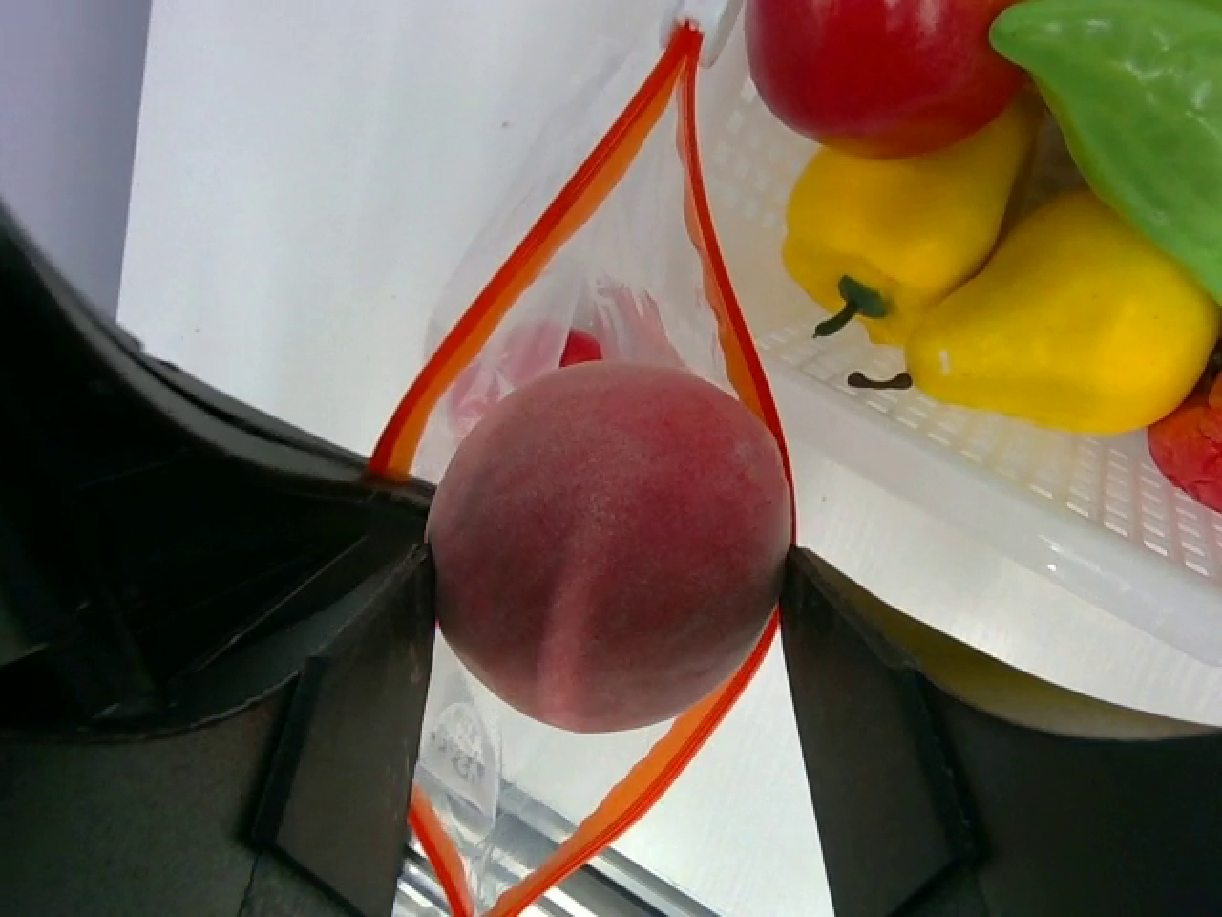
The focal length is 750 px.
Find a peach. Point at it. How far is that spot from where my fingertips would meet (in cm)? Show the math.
Where the fingertips would meet: at (609, 564), depth ≈ 14.9 cm
Peach: at (608, 537), depth ≈ 12.2 cm
Forward = object depth - fingertip depth = 12.2 - 14.9 = -2.7 cm
Right of the fingertips ≈ 0.0 cm
Down from the fingertips ≈ -0.8 cm
Straight-line distance = sqrt(forward^2 + right^2 + down^2) = sqrt((-2.7)^2 + 0.0^2 + (-0.8)^2) = 2.8 cm
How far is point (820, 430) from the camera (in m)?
0.22
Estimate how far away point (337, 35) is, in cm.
42.8
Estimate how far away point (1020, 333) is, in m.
0.21
